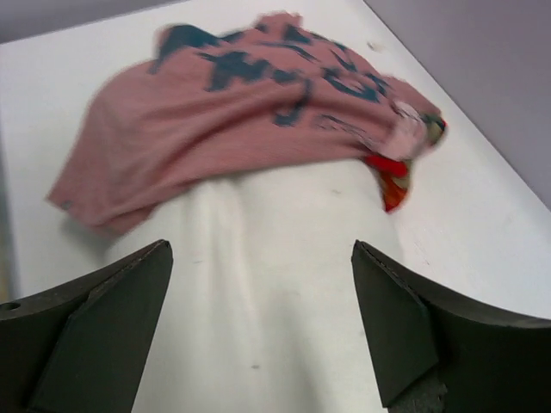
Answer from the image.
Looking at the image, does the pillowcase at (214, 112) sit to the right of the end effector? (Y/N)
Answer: N
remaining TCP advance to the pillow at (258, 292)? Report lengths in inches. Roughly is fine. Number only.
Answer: 1
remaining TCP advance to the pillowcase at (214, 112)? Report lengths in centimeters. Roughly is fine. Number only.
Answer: 18
